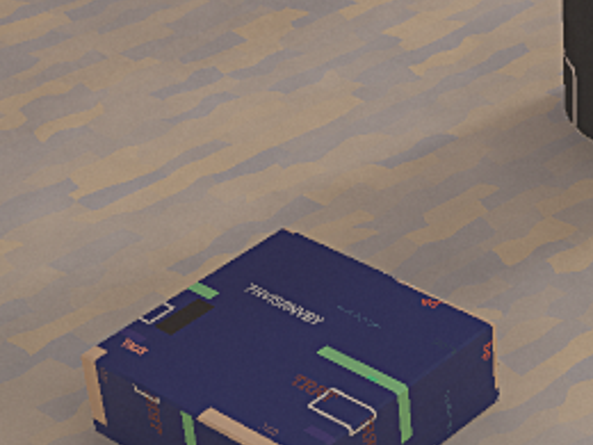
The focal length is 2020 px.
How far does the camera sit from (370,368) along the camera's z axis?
1.703 feet

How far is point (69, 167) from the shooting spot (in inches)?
26.42

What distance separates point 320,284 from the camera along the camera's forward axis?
1.816ft

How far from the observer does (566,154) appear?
0.651 meters

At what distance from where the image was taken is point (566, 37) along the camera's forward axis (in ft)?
2.115

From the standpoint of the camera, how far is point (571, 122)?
657mm

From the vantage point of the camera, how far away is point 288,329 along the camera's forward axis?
0.537 metres

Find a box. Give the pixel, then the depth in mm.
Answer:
(293, 384), 517 mm
